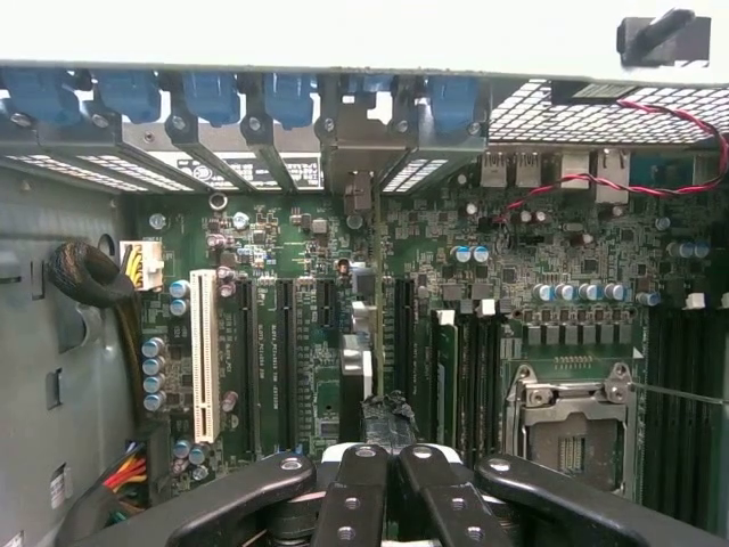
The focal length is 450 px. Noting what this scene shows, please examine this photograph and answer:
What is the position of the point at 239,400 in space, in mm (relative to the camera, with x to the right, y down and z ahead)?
(-65, 64, 235)

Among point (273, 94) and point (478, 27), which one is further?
point (273, 94)

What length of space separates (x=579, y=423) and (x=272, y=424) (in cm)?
16.8

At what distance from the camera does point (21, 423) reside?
15.3cm

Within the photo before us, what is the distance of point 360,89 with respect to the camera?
12.2cm

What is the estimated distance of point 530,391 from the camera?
0.243 meters

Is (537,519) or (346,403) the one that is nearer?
(537,519)

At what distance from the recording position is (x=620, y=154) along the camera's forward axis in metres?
0.211

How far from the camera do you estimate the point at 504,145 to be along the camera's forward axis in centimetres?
20.4

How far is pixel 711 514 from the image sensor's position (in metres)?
0.256

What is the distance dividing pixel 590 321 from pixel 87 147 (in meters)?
0.243

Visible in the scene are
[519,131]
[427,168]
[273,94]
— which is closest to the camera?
[273,94]

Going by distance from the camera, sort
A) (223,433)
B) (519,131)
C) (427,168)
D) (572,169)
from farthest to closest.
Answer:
(223,433), (572,169), (519,131), (427,168)

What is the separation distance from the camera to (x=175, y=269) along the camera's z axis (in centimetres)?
22.9

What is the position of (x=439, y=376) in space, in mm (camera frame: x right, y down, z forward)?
(39, 51, 232)

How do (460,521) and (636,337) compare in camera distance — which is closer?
(460,521)

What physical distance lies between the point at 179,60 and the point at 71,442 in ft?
0.554

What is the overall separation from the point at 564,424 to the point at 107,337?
0.794 ft

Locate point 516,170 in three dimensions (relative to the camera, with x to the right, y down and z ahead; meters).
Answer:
(0.077, -0.054, 0.224)

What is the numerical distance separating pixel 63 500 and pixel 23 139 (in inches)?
5.51

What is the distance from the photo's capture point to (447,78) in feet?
0.364

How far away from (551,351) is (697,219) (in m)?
0.111

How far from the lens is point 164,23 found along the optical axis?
8.1 centimetres
